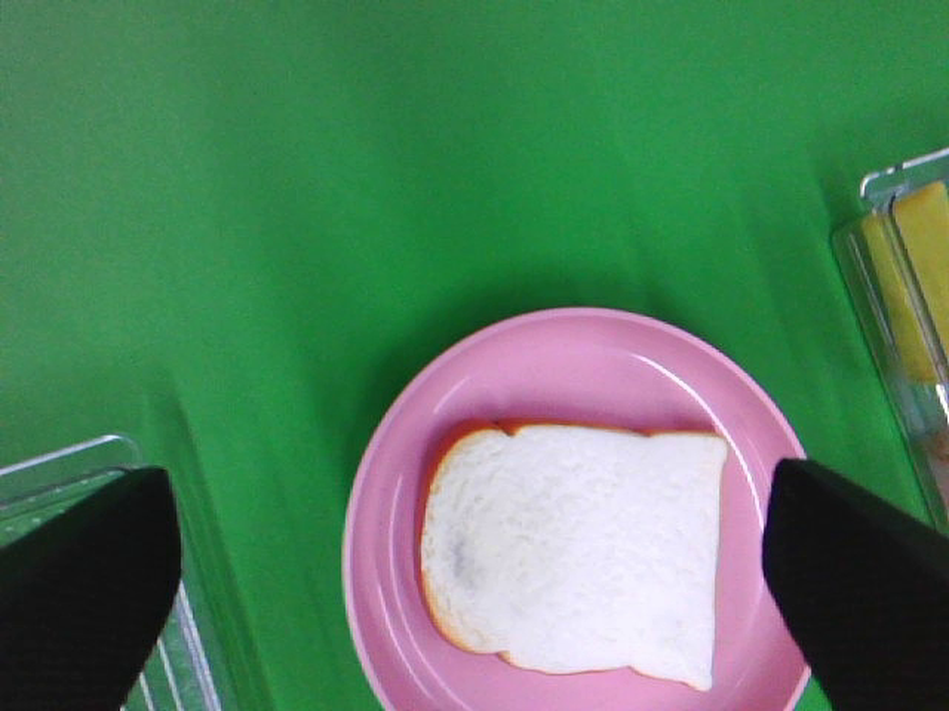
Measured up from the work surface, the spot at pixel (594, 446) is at 2.5cm.
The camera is 33.7cm above the work surface.
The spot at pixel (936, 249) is 6.7cm above the work surface.
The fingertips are 21.5cm off the work surface.
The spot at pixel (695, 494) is 2.6cm above the work surface.
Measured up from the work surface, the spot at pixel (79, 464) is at 3.6cm.
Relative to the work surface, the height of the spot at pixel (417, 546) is 1.5cm.
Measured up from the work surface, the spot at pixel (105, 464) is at 3.3cm.
